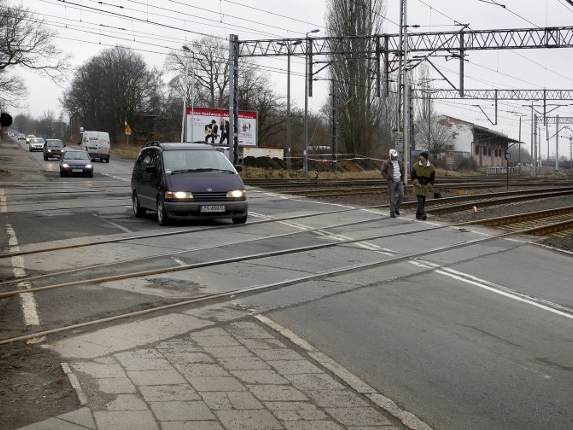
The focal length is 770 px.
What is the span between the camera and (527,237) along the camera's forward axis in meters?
17.0

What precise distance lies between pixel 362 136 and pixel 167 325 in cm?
5045

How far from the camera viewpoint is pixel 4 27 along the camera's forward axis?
35.8 metres

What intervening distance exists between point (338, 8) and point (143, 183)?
39.7 meters

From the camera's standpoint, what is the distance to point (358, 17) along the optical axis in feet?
177

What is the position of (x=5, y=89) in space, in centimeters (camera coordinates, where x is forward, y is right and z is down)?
(3985, -1449, -647)

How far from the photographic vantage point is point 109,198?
24509 millimetres

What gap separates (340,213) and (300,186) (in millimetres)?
13452

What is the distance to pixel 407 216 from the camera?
2020 cm

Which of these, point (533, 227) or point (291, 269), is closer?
point (291, 269)

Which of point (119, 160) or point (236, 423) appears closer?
point (236, 423)

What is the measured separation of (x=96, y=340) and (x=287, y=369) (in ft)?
5.92

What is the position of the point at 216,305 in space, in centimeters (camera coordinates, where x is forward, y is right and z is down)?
(833, -76, 98)

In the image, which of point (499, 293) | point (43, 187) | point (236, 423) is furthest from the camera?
point (43, 187)

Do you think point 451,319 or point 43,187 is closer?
point 451,319

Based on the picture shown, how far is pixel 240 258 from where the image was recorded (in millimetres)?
11738

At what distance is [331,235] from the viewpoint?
15301mm

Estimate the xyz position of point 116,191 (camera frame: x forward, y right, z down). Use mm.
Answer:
(28441, -6270, -867)

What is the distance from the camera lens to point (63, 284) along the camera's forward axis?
9.26m

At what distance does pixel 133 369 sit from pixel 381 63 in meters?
38.0

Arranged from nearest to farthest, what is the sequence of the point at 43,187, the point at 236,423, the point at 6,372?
the point at 236,423 < the point at 6,372 < the point at 43,187

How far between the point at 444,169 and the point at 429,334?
7061 centimetres

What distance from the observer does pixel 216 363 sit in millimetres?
6028
